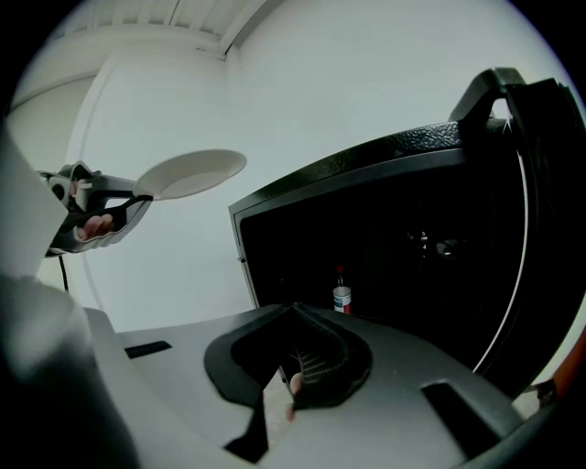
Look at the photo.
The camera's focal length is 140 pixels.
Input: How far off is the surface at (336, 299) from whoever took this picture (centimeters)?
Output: Somewhere near 40.6 centimeters.
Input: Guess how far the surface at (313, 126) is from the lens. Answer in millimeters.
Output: Approximately 415 millimeters.
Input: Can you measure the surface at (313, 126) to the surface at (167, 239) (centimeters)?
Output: approx 77.3 centimeters
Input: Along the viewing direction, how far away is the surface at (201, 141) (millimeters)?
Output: It's 595 millimeters away.
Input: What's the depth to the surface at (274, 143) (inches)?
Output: Somewhere near 21.2 inches.
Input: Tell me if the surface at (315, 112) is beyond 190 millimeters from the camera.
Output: Yes
